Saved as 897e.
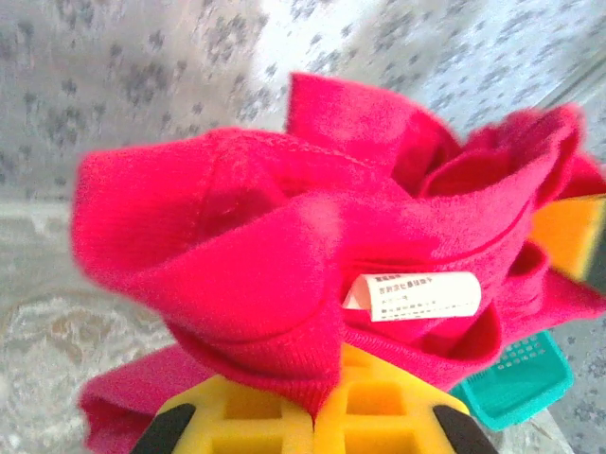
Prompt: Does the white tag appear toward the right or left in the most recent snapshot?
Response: right

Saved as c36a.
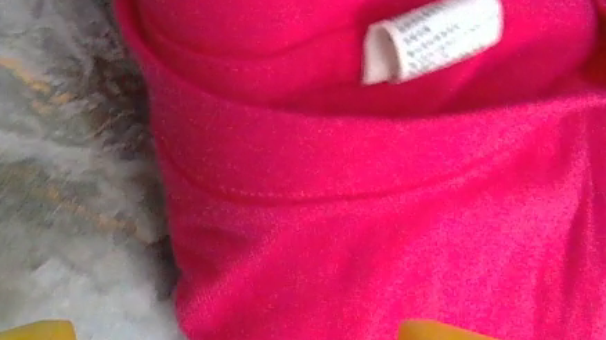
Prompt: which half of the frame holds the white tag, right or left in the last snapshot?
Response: right

